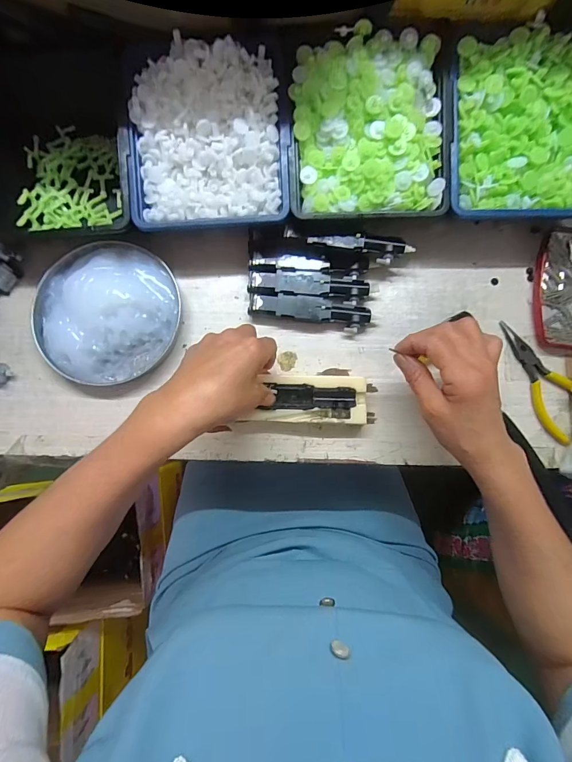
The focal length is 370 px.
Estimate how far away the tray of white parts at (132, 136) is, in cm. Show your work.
Edges: (239, 36), (239, 227)
Real size ≈ 18.0 cm
Size in the image = 227 − 36 = 191 px
Distance from the camera = focal length × real size / size in the image = 370 × 18.0 / 191 = 34.9 cm
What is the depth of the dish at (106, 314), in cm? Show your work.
Edges: (31, 314), (181, 314)
Real size ≈ 15.0 cm
Size in the image = 181 − 31 = 150 px
Distance from the camera = focal length × real size / size in the image = 370 × 15.0 / 150 = 37.0 cm
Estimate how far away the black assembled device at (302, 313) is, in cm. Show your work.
Edges: (249, 301), (371, 318)
Real size ≈ 12.4 cm
Size in the image = √((371 − 249)² + (318 − 301)²) = 123 px
Distance from the camera = focal length × real size / size in the image = 370 × 12.4 / 123 = 37.3 cm
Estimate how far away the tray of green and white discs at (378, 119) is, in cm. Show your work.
Edges: (367, 19), (367, 217)
Real size ≈ 17.9 cm
Size in the image = 217 − 19 = 198 px
Distance from the camera = focal length × real size / size in the image = 370 × 17.9 / 198 = 33.4 cm
